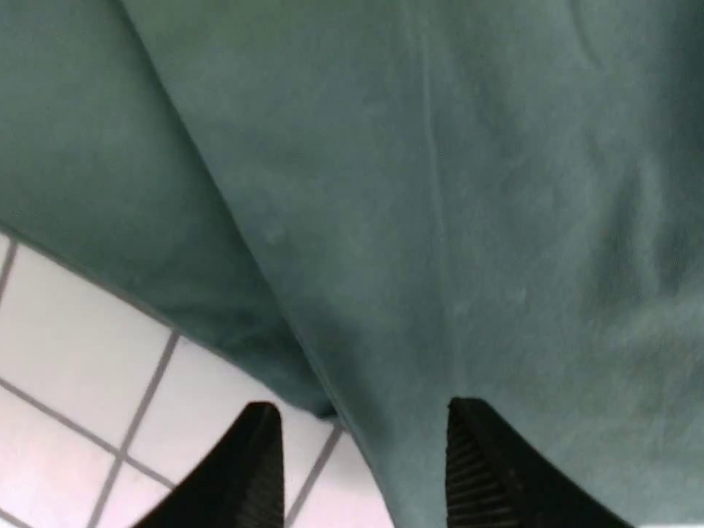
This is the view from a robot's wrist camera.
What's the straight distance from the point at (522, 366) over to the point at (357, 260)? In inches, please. approx. 1.7 inches
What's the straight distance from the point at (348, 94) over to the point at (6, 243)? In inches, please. approx. 3.8 inches
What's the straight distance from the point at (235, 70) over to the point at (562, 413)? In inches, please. approx. 4.2 inches
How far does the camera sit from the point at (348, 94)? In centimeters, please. approx. 14.5 centimeters
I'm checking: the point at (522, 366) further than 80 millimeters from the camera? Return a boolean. true
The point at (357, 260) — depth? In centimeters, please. approx. 15.3 centimeters
